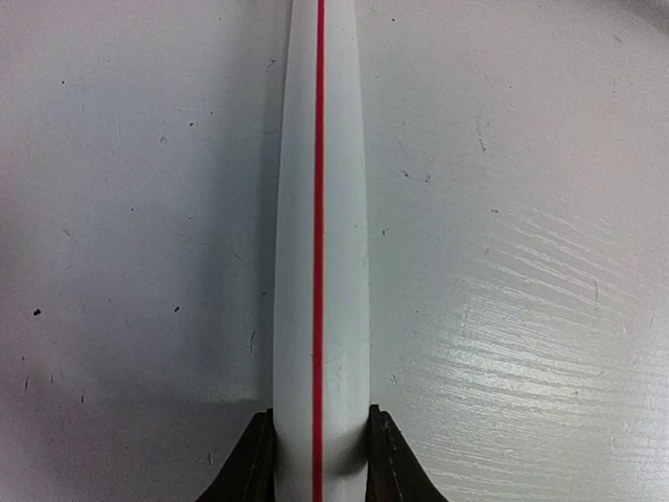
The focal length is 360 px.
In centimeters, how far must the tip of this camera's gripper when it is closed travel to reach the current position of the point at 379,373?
2.2

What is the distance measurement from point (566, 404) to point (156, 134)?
180mm

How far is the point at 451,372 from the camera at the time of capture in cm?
9.8

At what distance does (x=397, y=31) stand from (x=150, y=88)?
111mm

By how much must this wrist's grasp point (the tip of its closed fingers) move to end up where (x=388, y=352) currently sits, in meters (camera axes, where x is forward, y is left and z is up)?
(0.008, -0.018, 0.020)

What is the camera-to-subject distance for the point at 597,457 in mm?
85

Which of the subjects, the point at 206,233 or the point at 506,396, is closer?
the point at 506,396

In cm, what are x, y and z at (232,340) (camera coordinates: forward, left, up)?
(10.5, 2.9, -3.0)

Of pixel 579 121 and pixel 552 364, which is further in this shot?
pixel 579 121

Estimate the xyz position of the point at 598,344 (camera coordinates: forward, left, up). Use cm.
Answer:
(9.6, -9.5, -3.5)

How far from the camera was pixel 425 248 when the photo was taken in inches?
4.28

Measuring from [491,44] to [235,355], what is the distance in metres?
0.162

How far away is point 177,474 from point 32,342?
0.266 feet

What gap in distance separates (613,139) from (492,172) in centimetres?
6.8

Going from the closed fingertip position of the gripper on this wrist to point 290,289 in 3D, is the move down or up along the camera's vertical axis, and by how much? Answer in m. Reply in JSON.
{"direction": "up", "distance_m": 0.039}

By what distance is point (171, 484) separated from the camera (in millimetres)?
94

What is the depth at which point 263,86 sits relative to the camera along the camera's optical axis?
0.423 feet

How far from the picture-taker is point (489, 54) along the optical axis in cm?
12.8

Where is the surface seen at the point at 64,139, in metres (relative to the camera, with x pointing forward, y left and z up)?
(0.132, 0.123, 0.049)

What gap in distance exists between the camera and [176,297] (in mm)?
110

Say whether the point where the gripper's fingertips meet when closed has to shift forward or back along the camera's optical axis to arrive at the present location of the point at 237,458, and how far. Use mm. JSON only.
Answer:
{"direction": "back", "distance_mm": 28}

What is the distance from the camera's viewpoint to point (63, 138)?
0.435 ft

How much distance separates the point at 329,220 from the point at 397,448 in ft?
0.210

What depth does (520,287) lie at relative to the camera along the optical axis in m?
0.103
